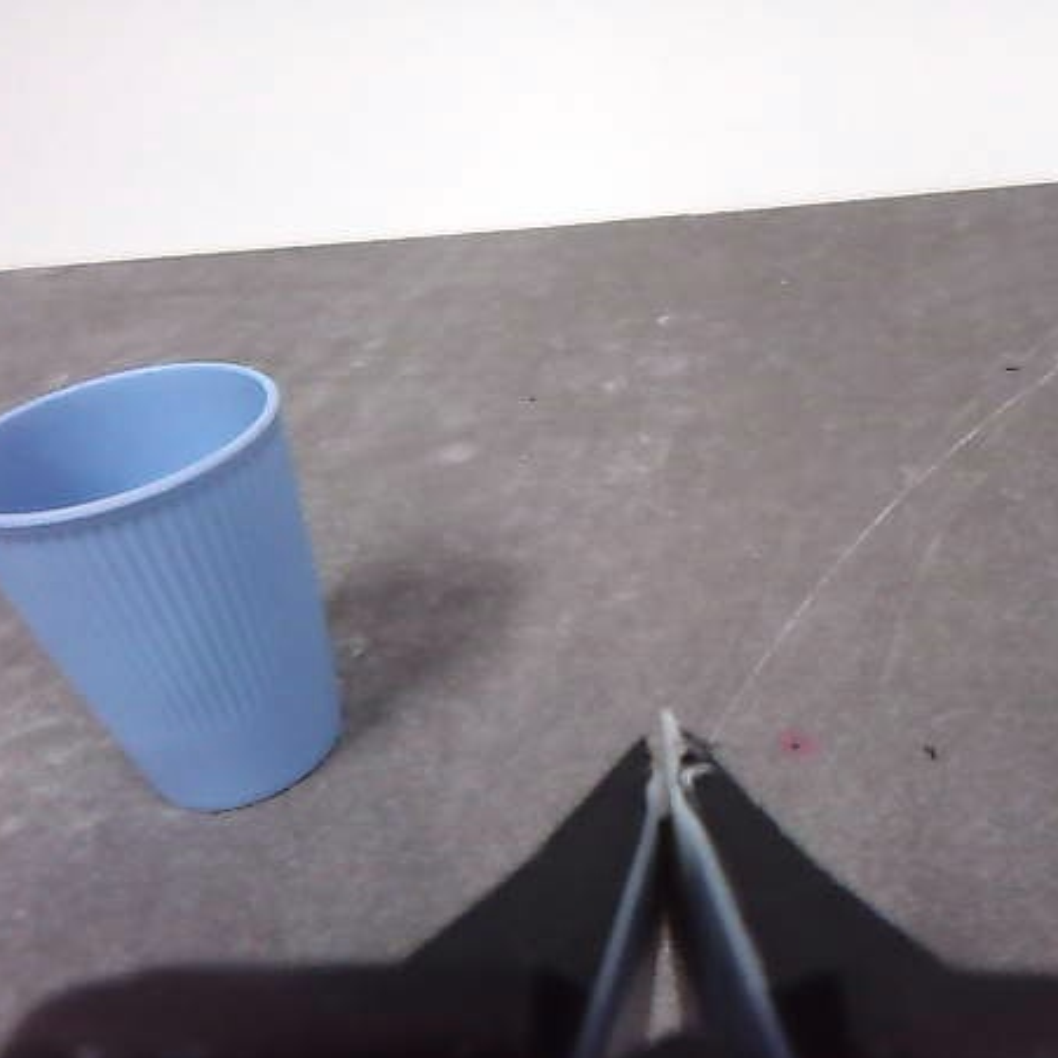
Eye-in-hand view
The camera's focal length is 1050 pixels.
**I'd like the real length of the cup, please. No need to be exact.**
122 mm

